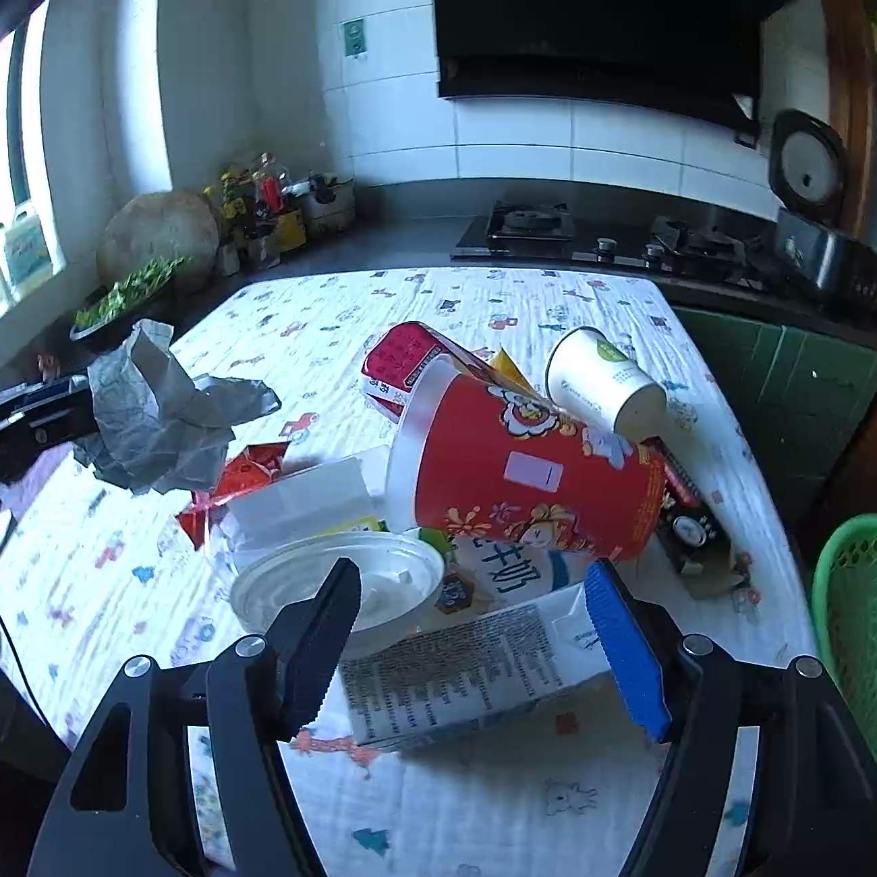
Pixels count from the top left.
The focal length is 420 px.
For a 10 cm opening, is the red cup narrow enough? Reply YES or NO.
YES

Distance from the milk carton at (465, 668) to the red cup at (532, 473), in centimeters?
about 8.0 cm

